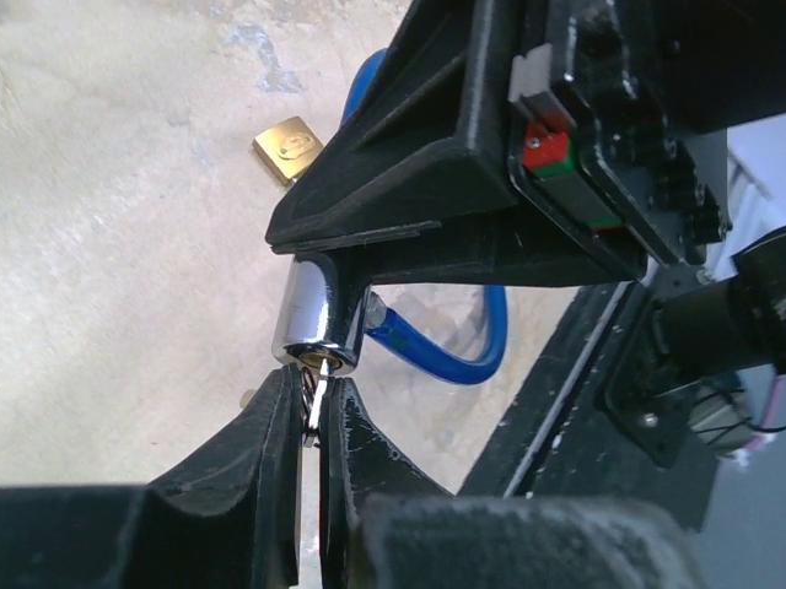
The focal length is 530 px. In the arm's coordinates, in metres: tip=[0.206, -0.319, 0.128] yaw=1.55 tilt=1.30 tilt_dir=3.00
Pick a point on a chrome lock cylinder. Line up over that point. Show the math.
Chrome lock cylinder: pixel (313, 313)
Going straight down, the gripper lands at: (225, 446)
Error right in the picture ≈ -0.006 m (measured parallel to the ground, though from here the point appears right of the landing spot)
Error up in the picture ≈ 0.015 m
Picture right, in the arm's axes = (cos(yaw), sin(yaw)) = (cos(1.55), sin(1.55)) = (0.021, 1.000)
Picture up, in the arm's axes = (-sin(yaw), cos(yaw)) = (-1.000, 0.021)
Move = error right × picture right + error up × picture up = -0.006 × (0.021, 1.000) + 0.015 × (-1.000, 0.021) = (-0.015, -0.006) m
Target = tip + move = (0.206, -0.319) + (-0.015, -0.006) = (0.191, -0.325) m
Length of the move = √((-0.015)² + (-0.006)²) = 0.016 m
Already lined up (within 0.02 m)? 0.016 < 0.02, so yes
